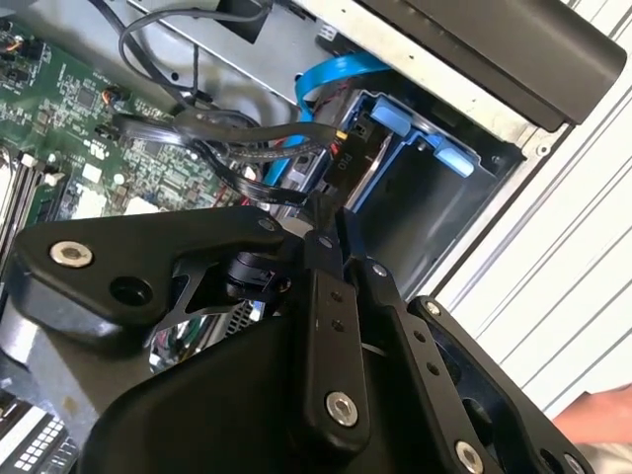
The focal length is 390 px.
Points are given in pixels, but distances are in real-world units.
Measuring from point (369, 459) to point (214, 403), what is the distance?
2.8cm

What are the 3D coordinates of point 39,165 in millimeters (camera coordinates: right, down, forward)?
(-209, -53, 295)

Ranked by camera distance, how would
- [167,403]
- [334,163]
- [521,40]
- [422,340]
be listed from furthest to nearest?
[334,163] → [521,40] → [422,340] → [167,403]

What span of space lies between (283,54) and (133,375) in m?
0.181

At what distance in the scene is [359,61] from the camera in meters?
0.147

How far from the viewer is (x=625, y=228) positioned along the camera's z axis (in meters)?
0.323

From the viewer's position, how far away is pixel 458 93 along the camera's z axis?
142mm

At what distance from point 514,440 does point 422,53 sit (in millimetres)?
121

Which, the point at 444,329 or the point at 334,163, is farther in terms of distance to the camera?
the point at 334,163

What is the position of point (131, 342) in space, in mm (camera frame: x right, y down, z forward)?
(-33, 19, 69)

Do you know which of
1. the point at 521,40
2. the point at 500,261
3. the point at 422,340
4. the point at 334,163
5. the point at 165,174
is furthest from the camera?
the point at 500,261

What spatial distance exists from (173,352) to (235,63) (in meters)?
0.212

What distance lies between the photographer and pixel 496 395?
0.306 feet

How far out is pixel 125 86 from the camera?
0.296m

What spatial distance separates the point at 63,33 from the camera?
0.943ft

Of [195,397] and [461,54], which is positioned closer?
[195,397]

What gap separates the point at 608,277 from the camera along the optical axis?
33.9cm

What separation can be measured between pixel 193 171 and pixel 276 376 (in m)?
0.262

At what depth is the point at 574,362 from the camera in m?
0.375

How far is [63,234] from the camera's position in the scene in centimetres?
7.6

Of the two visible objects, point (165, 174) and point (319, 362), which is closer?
point (319, 362)

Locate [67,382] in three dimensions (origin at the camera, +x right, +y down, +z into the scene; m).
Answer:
(-0.041, 0.024, 0.064)

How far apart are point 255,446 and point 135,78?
0.307 m
